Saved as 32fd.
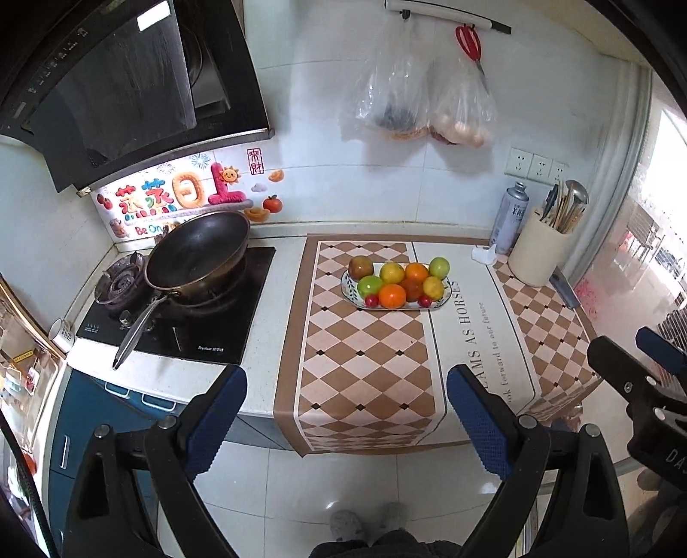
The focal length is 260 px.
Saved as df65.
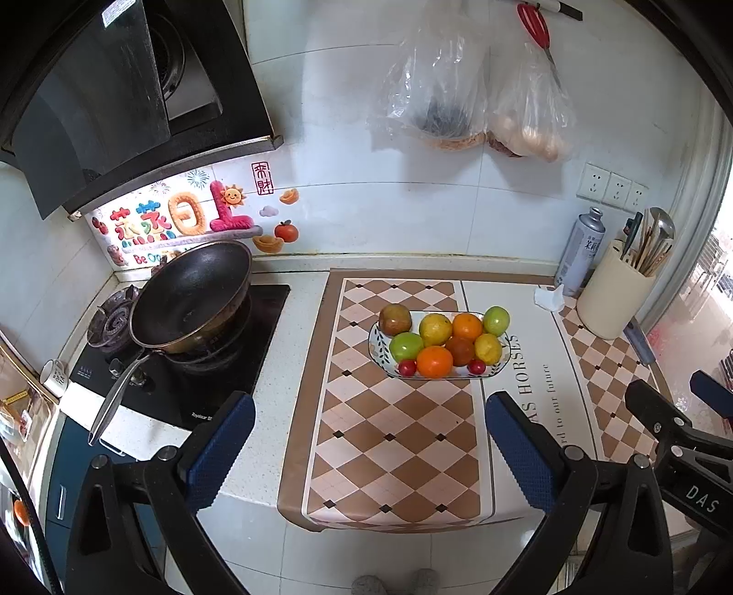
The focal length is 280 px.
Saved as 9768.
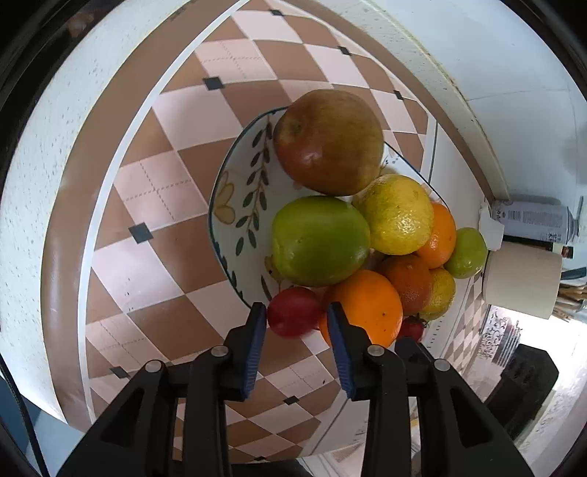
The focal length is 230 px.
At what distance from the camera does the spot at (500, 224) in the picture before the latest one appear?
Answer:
59.5 centimeters
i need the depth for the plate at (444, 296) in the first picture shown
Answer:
61.2 centimeters
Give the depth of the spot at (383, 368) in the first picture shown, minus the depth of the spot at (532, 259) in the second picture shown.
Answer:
-13.9 centimeters
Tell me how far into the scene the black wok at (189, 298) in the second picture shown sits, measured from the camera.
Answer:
57.0 centimeters
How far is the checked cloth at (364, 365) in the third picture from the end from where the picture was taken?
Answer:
52.1 centimeters
